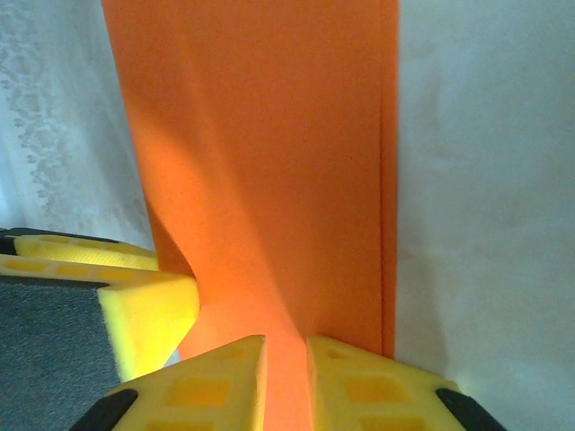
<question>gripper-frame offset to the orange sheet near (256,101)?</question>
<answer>left 0.8 centimeters, up 6.1 centimeters, forward 1.8 centimeters</answer>
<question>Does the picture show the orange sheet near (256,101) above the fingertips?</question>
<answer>yes</answer>
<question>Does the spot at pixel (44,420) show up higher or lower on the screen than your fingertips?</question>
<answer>lower</answer>
